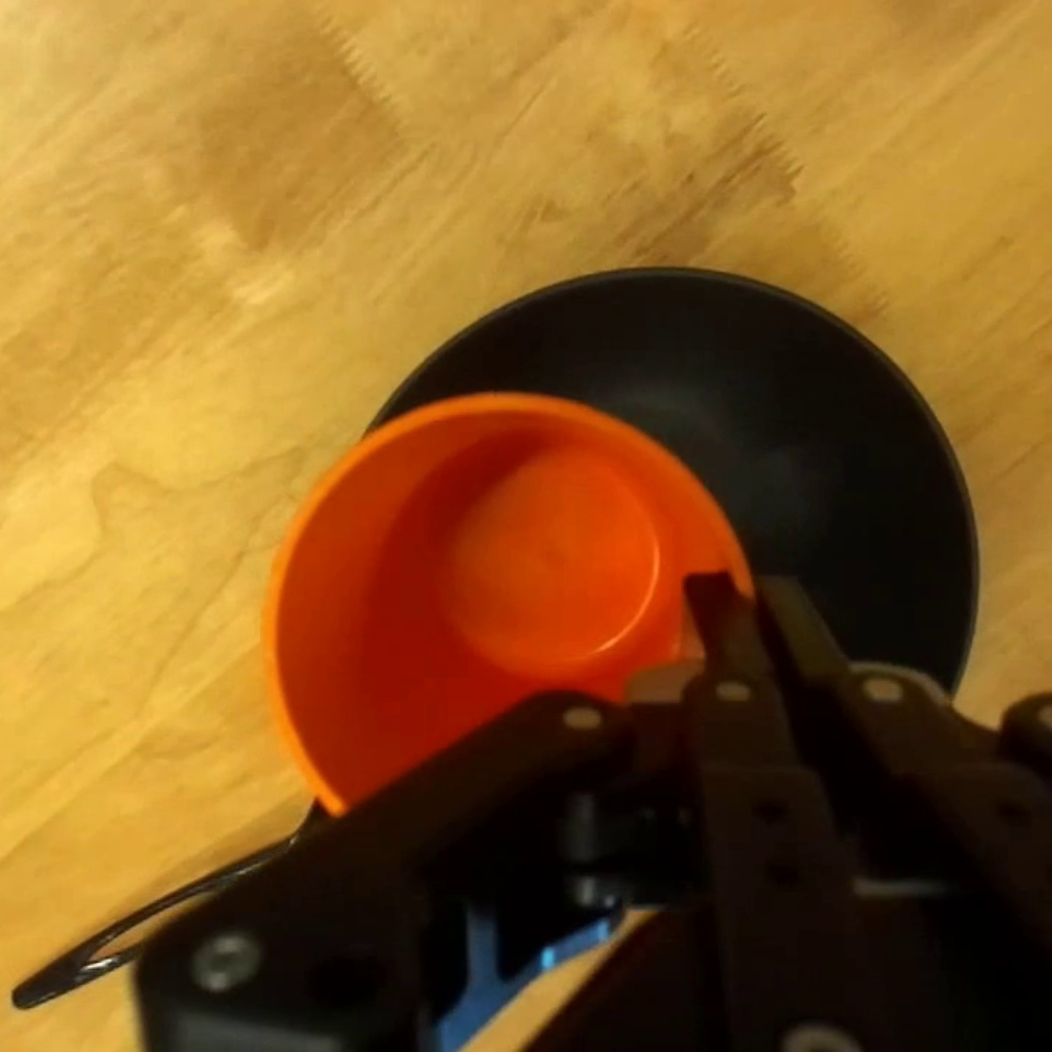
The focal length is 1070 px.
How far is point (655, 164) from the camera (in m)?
0.31
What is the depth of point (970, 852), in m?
0.09
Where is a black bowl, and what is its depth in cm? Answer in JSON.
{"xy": [693, 352], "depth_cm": 30.3}
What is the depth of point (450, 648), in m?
0.23
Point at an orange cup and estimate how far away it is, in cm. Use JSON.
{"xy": [498, 538], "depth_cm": 23.0}
